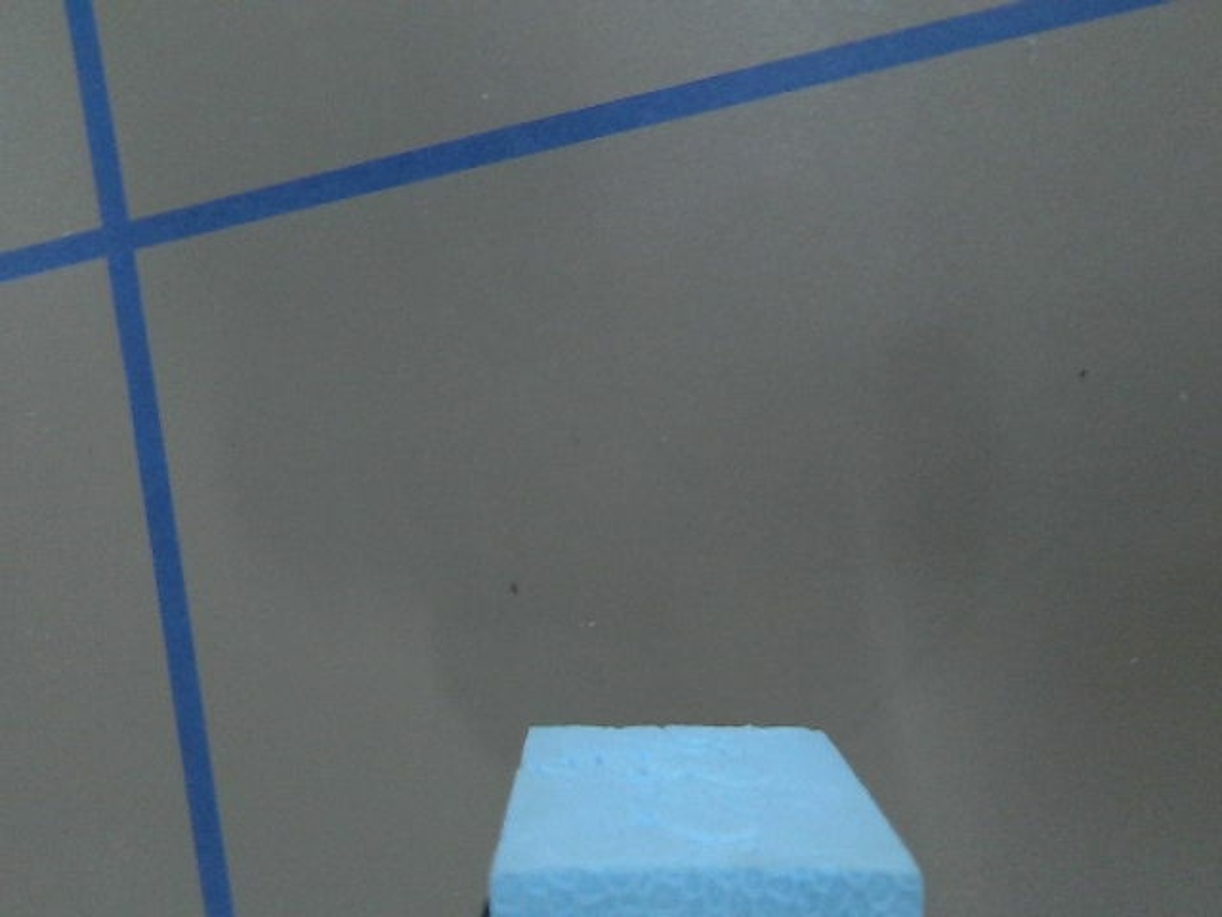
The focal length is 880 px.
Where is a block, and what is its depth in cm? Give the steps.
Location: (634, 820)
Edges: (505, 821), (886, 821)
Span in pixels = 886 − 505 = 381 px
Actual span ≈ 4.7 cm
Distance = focal length × actual span / span in pixels = 880 × 4.7 / 381 = 10.9 cm
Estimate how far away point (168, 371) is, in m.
0.29
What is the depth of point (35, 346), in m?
0.30
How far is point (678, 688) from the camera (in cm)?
26.2
